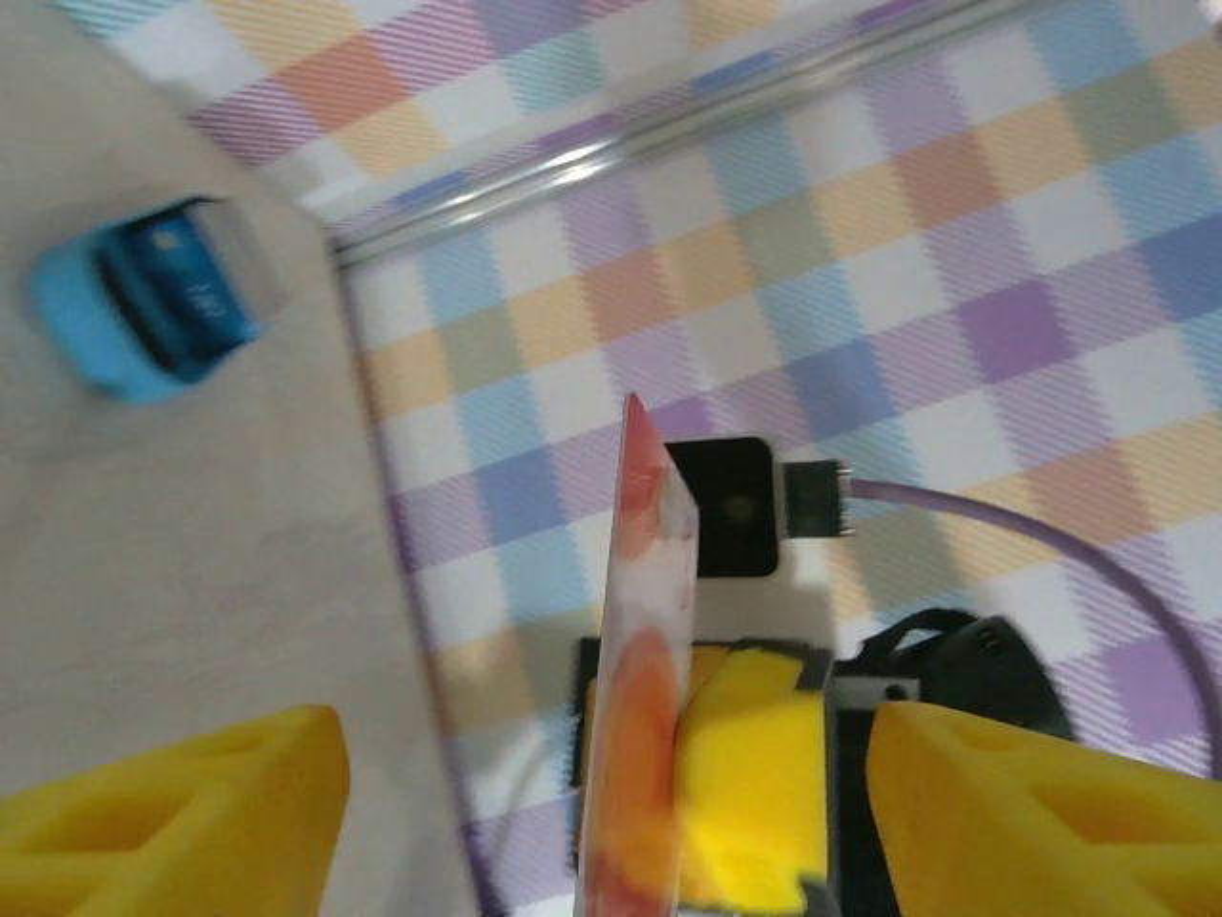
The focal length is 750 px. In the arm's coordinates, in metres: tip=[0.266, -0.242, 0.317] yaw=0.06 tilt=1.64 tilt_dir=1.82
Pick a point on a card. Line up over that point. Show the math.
Card: pixel (640, 667)
Going straight down, the gripper lands at: (590, 750)
Gap right in the image ~ 0.005 m
Gap up in the image ~ 0.024 m
Image right, in the arm's axes = (cos(yaw), sin(yaw)) = (cos(0.06), sin(0.06)) = (0.998, 0.060)
Image up, in the arm's axes = (-sin(yaw), cos(yaw)) = (-0.060, 0.998)
Move = gap right * image right + gap up * image up = 0.005 * (0.998, 0.060) + 0.024 * (-0.060, 0.998) = (0.004, 0.024) m
Goal = tip + move = (0.266, -0.242) + (0.004, 0.024) = (0.270, -0.218) m
Distance to move = sqrt(0.004**2 + 0.024**2) = 0.024 m
Already lined up (within 0.02 m)? 0.024 >= 0.02, so no
